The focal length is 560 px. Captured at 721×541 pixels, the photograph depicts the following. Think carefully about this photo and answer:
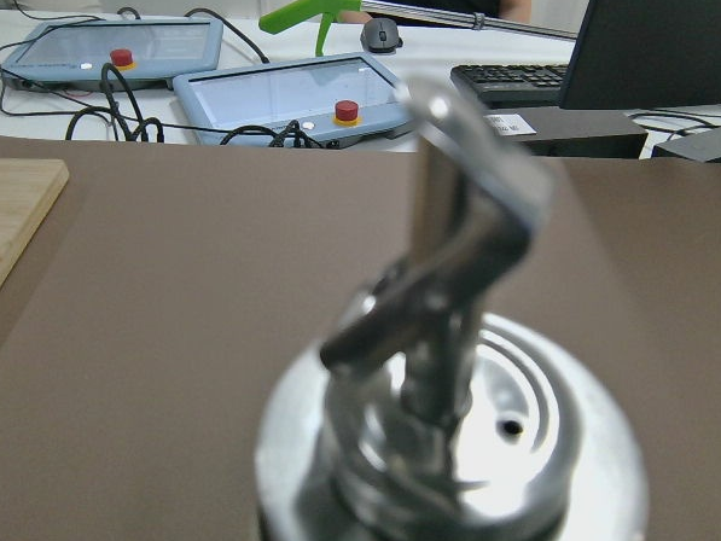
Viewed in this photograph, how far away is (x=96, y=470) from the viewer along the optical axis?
249 mm

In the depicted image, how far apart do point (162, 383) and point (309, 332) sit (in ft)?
0.27

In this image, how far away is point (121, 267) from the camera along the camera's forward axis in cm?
35.1

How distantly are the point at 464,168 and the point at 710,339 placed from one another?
0.903 ft

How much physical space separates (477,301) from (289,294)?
0.654 feet

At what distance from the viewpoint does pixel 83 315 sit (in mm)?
318

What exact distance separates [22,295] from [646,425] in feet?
1.16

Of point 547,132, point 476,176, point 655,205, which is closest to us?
point 476,176

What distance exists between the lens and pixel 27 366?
0.951 ft

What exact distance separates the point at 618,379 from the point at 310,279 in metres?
0.19

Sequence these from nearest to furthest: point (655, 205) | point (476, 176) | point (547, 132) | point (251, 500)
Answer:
point (476, 176), point (251, 500), point (655, 205), point (547, 132)

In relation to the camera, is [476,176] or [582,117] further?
[582,117]

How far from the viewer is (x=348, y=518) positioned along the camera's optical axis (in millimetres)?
189

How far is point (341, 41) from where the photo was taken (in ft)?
3.27

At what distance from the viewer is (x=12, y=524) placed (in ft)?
0.75

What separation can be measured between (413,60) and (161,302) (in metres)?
0.74

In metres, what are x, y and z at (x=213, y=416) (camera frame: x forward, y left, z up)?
(0.273, 0.072, -0.071)

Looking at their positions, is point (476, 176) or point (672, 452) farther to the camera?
point (672, 452)

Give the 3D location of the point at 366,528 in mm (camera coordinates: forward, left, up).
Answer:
(186, -2, -85)

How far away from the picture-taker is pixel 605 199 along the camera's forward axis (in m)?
0.44

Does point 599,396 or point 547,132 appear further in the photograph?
point 547,132

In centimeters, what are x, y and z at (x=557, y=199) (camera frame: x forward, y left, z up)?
(43.8, -15.4, 5.5)

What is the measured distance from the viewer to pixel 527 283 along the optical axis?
1.186ft
